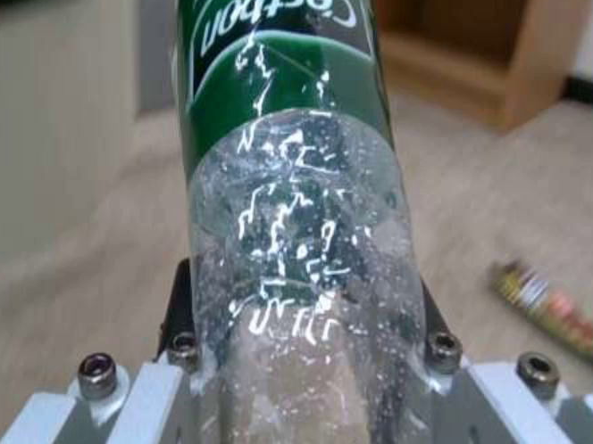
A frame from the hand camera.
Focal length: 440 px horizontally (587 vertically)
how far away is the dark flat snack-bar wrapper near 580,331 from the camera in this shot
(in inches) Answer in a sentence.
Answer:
From where the picture was taken, the dark flat snack-bar wrapper near 580,331 is about 18.9 in away.
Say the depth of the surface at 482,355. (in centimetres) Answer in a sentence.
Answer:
The depth of the surface at 482,355 is 46.0 cm.
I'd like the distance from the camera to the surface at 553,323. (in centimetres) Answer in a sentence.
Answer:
The estimated depth of the surface at 553,323 from the camera is 48.9 cm.
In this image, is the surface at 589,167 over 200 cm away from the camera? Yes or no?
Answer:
no
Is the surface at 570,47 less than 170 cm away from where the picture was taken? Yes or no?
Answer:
yes
